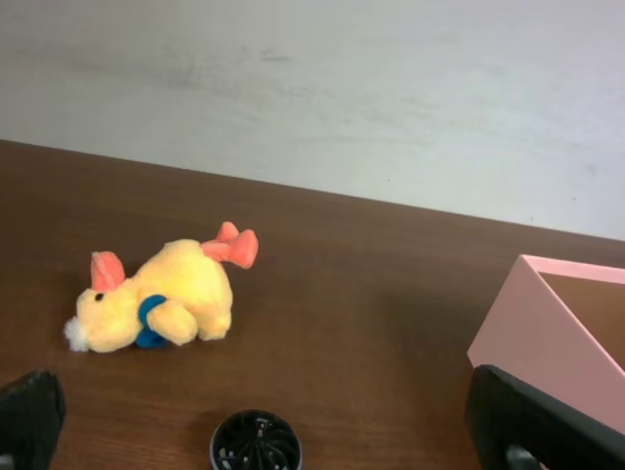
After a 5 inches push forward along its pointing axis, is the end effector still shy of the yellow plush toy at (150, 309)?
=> yep
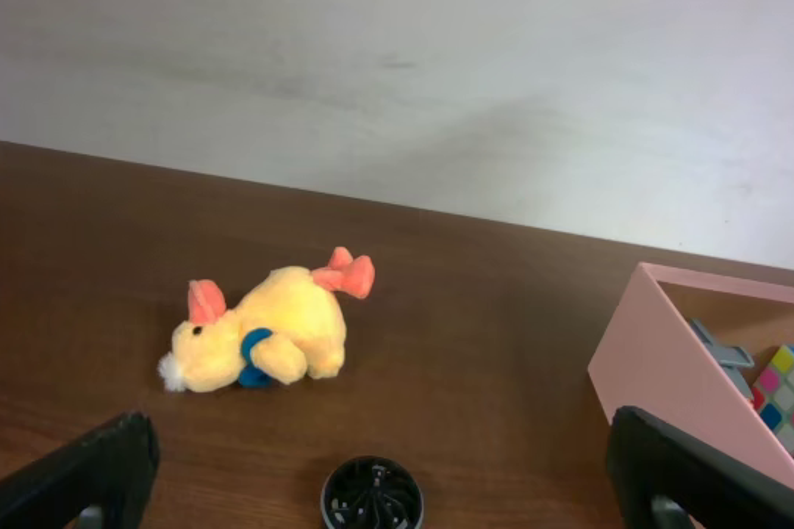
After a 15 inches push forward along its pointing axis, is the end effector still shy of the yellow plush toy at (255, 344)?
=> nope
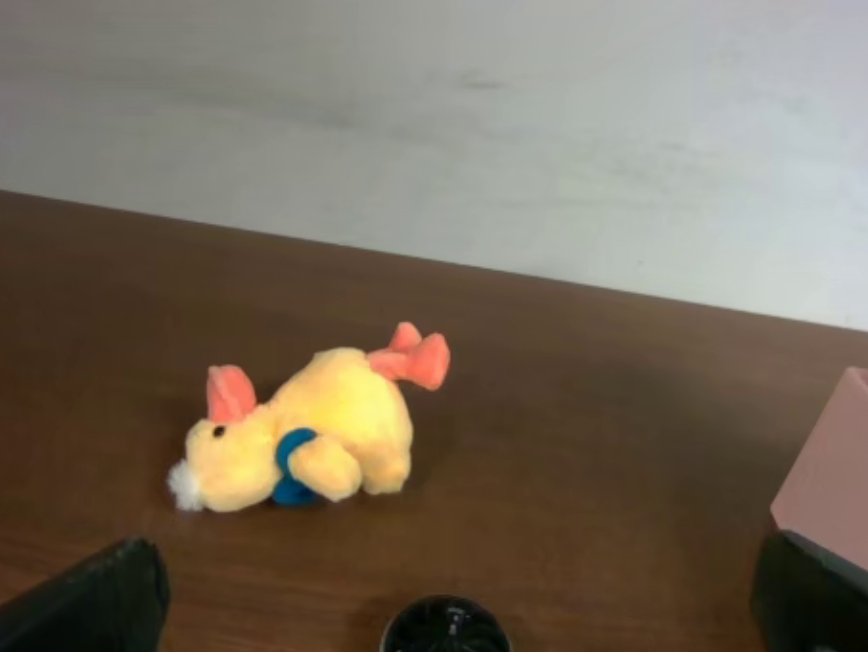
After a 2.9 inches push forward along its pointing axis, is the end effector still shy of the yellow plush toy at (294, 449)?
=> yep
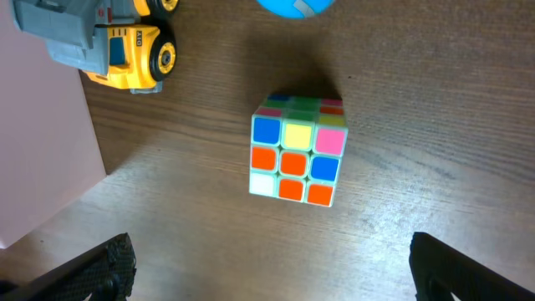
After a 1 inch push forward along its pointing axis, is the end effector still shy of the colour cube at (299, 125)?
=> yep
